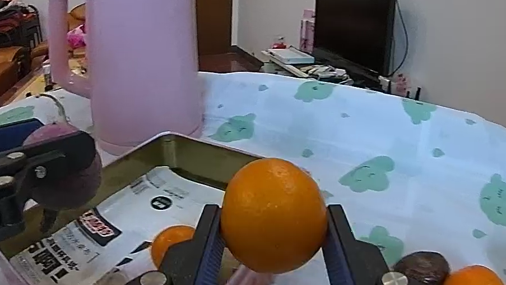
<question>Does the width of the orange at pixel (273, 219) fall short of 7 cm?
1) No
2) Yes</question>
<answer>2</answer>
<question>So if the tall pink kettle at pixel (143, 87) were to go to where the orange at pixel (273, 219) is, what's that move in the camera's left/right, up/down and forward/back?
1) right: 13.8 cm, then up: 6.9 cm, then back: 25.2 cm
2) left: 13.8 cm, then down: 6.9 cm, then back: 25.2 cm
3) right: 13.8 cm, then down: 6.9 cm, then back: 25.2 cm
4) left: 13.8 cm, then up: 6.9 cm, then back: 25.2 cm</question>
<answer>3</answer>
